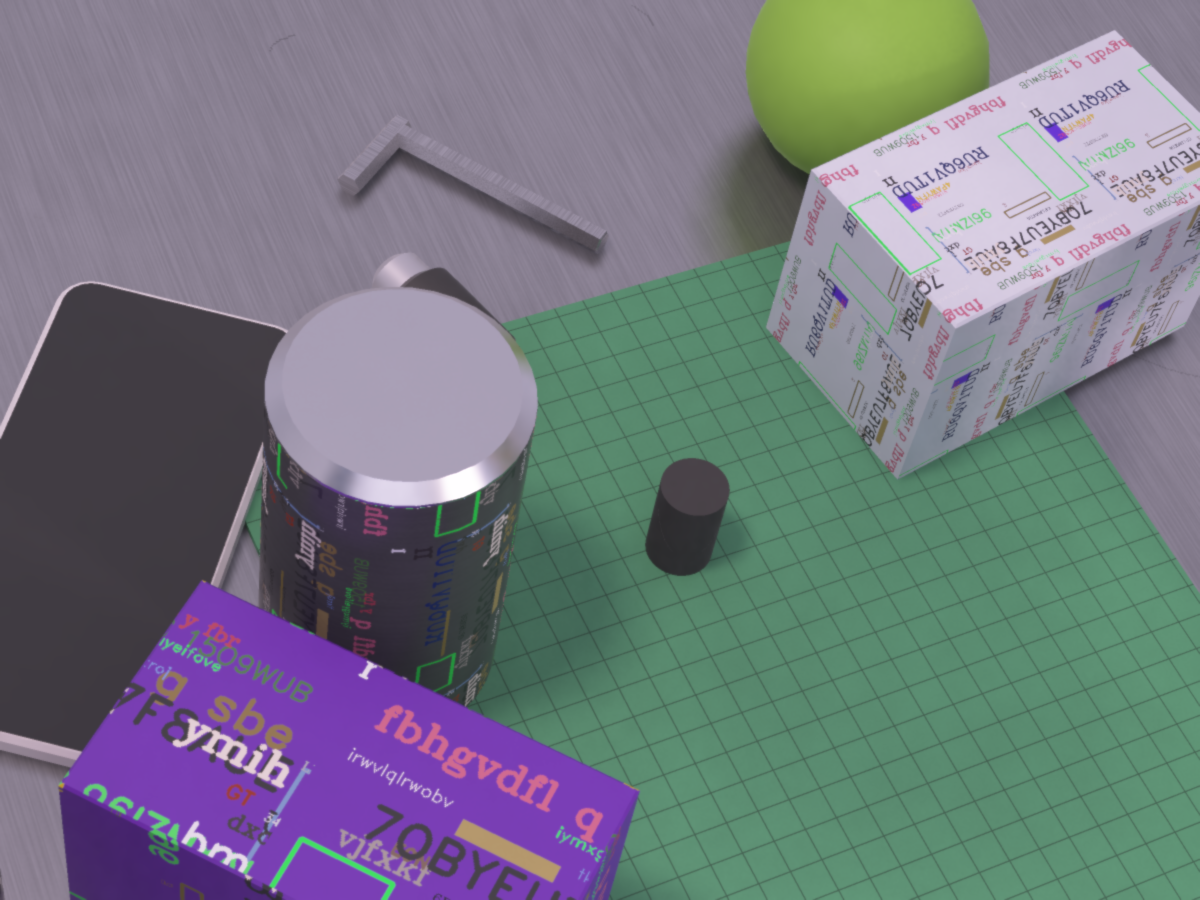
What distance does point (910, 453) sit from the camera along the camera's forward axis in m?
0.75

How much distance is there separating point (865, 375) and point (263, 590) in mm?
198

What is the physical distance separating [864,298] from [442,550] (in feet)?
0.60

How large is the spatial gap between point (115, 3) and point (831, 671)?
33.3 cm

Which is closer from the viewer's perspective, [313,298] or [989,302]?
[989,302]

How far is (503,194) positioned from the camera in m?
0.81

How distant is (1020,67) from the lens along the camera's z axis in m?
0.88

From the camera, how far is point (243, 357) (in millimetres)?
752

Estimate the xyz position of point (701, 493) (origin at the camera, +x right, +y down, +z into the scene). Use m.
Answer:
(0.029, 0.012, 0.712)

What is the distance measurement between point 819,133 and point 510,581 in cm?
17.8

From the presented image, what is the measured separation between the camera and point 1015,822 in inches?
27.54

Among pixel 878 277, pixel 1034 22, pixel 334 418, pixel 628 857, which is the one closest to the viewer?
pixel 334 418

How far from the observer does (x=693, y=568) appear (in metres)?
0.73

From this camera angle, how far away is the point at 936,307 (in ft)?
2.32

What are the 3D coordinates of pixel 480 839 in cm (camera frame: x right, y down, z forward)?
(-2.8, 9.1, 59.1)

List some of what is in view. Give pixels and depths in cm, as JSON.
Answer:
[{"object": "phone", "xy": [117, 497], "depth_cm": 71.8}, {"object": "cap", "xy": [687, 516], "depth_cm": 70.8}]

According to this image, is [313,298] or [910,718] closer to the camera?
[910,718]

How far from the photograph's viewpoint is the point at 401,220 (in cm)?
80.1
